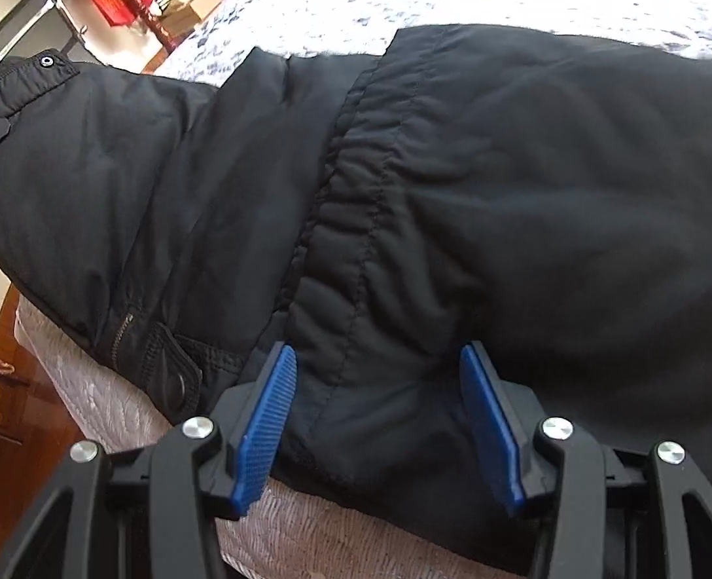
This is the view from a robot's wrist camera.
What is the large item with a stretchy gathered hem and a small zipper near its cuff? A jacket
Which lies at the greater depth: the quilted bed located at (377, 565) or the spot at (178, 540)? the quilted bed located at (377, 565)
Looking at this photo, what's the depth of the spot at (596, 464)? about 6.1 cm
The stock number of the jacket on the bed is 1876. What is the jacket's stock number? 1876
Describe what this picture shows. A dark jacket is spread out on a bed with a pale textured cover, with a gripper's two jaws reaching over it.
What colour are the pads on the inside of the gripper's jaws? The pads are blue.
